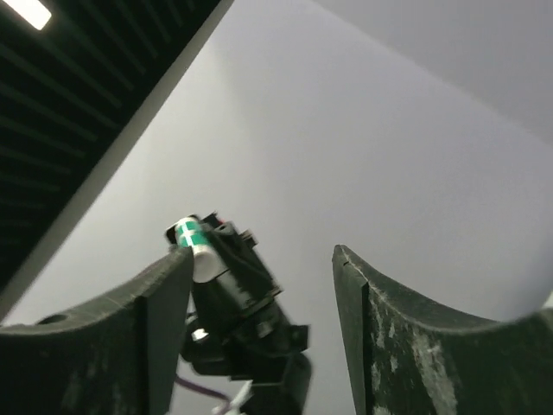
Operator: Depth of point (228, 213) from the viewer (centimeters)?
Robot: 76.3 cm
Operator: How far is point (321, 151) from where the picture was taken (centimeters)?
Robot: 76.6 cm
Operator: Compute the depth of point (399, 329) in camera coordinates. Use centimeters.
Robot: 7.0 cm
